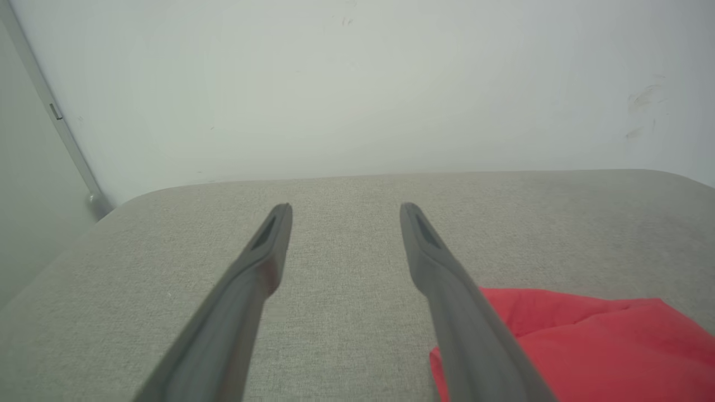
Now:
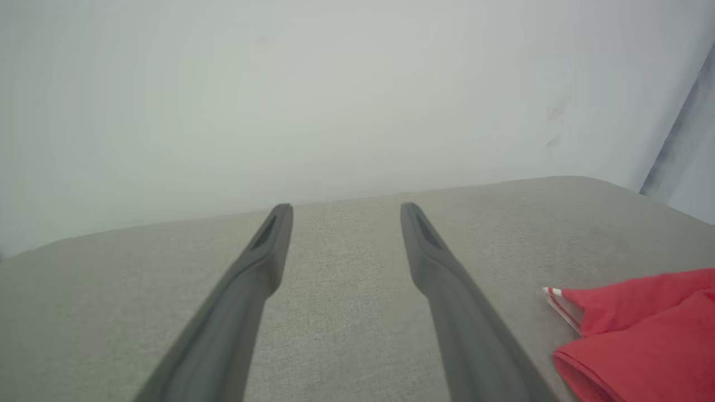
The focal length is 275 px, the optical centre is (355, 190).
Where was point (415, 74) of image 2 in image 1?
[489, 56]
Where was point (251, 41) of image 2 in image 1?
[336, 23]
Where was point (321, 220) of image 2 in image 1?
[392, 188]
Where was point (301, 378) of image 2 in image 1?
[386, 301]
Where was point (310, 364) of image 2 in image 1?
[393, 292]
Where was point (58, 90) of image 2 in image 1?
[173, 64]
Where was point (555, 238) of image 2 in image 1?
[626, 222]
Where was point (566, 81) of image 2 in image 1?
[653, 69]
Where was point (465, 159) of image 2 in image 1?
[532, 146]
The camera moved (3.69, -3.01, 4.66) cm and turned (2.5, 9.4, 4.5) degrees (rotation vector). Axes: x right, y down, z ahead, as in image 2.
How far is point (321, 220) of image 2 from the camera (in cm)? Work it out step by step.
Match in image 1: (392, 188)
Lens distortion: small
With the camera's turn undone = (392, 188) rotated by (-2.5, -9.4, -4.5) degrees = (347, 199)
Shift in x = 347 - 321 = 26 px
Pixels from centre = 347 - 355 = -8 px
Depth = (focal length · move right - pixels from centre · move ahead) / shift = (275 · 3.69 - (-8) · 4.66) / 26 = (1014.75 - (-37.28)) / 26 = 1052.03 / 26 = 40.5 cm
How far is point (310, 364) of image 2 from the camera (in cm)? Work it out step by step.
Match in image 1: (393, 292)
Lens distortion: small
With the camera's turn undone = (393, 292) rotated by (-2.5, -9.4, -4.5) degrees = (356, 303)
Shift in y = 303 - 364 = -61 px
Pixels from centre = 303 - 190 = 113 px
Depth = (focal length · move down - pixels from centre · move ahead) / shift = (275 · (-3.01) - 113 · 4.66) / (-61) = (-827.75 - 526.58) / (-61) = -1354.33 / (-61) = 22.2 cm
